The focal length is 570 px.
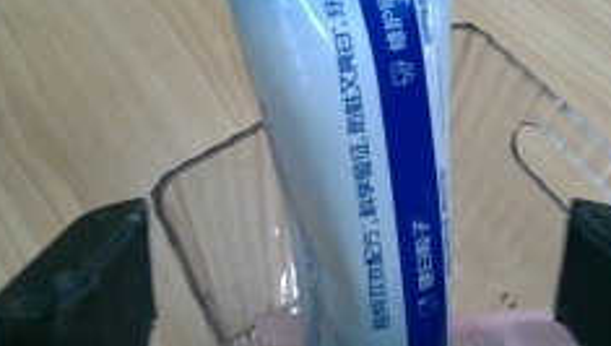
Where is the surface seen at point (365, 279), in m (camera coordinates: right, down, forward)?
(0.012, 0.022, 0.114)

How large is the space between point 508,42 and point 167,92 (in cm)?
18.5

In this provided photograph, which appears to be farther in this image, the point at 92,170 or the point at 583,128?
the point at 92,170

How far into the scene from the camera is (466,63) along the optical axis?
0.485ft

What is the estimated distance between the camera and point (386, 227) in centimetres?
11.2

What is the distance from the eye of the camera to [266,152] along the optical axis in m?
0.140

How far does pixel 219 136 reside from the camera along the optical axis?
0.267m

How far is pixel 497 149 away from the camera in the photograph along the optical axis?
6.01 inches

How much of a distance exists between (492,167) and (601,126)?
0.524 feet

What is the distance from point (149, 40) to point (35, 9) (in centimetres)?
7.0

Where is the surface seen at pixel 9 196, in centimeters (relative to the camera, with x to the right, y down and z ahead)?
(-12.9, 1.0, 24.4)

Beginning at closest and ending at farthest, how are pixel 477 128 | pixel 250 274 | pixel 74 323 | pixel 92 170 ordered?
pixel 74 323, pixel 477 128, pixel 250 274, pixel 92 170

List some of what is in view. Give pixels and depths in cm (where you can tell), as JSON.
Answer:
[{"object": "clear plastic bin", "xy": [510, 149]}, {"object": "pink toothbrush", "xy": [503, 339], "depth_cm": 13.5}, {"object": "toothpaste tube", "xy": [367, 149], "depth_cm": 10.9}]

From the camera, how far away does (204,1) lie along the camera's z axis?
32.2cm

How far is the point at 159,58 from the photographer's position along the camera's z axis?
11.61 inches

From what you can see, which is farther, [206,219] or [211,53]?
[211,53]

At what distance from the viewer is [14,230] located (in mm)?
235

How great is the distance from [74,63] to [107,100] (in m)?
0.032
